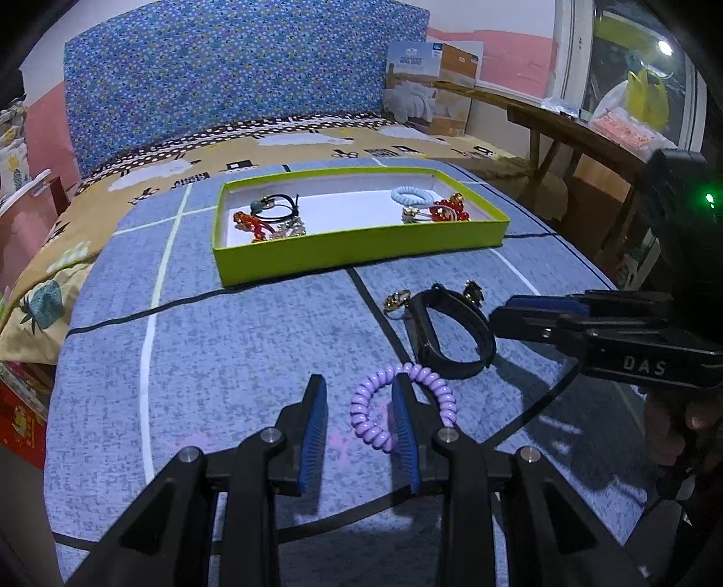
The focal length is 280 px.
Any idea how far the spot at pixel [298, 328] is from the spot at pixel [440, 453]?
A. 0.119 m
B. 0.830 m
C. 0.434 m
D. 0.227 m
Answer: A.
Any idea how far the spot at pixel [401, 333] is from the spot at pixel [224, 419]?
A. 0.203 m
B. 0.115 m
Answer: B.
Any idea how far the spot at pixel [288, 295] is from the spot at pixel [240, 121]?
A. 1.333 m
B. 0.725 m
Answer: A.
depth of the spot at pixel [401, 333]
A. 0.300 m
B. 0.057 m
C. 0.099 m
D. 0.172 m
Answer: D.
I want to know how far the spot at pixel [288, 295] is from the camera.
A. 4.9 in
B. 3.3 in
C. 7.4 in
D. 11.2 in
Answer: C.
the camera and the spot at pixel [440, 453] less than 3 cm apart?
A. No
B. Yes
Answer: A.
